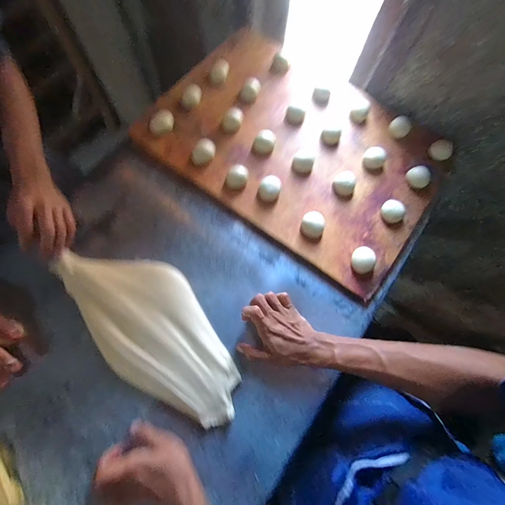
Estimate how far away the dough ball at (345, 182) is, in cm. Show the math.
Opposite edges: (346, 170), (346, 198)
True size ≈ 5.6 cm
Size in pixels = 198 − 170 = 28 px
Focal length ≈ 270 px
Depth = focal length × true size / size in pixels = 270 × 5.6 / 28 = 54.0 cm
